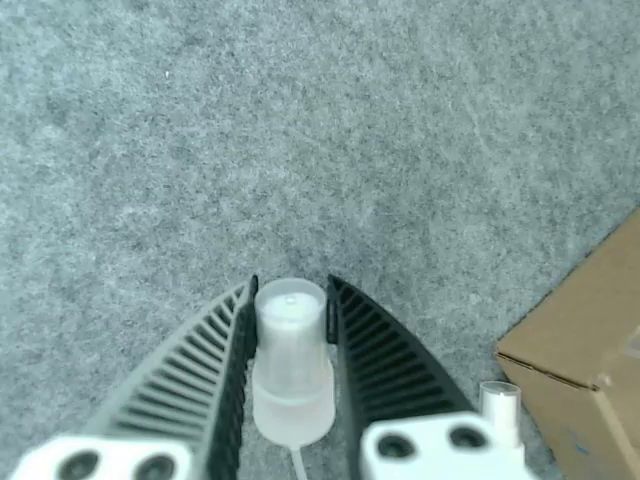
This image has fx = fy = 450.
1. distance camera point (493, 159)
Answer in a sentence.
The estimated depth of point (493, 159) from the camera is 23.4cm.
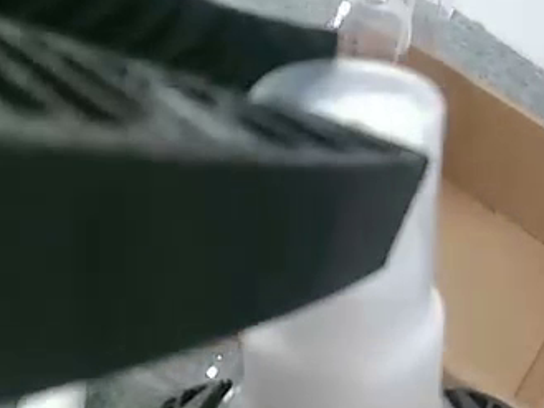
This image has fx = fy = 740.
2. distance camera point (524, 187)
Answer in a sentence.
The estimated depth of point (524, 187) from the camera is 35.2cm.
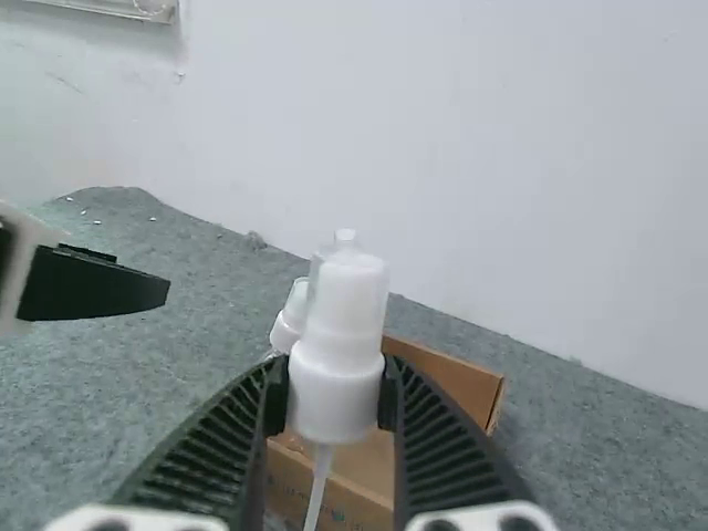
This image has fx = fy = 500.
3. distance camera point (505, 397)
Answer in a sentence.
The estimated depth of point (505, 397) from the camera is 45.8cm.
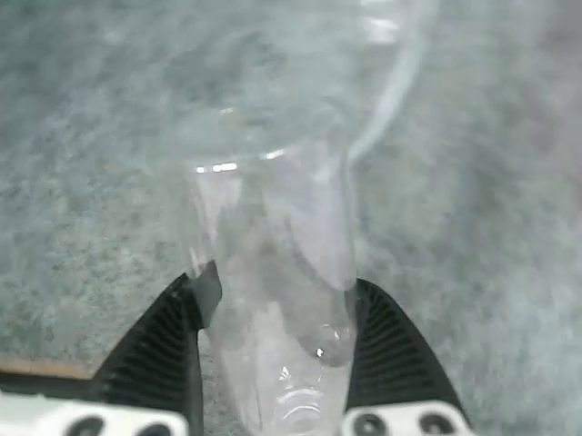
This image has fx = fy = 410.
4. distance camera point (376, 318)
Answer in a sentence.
The estimated depth of point (376, 318) from the camera is 11.2cm.
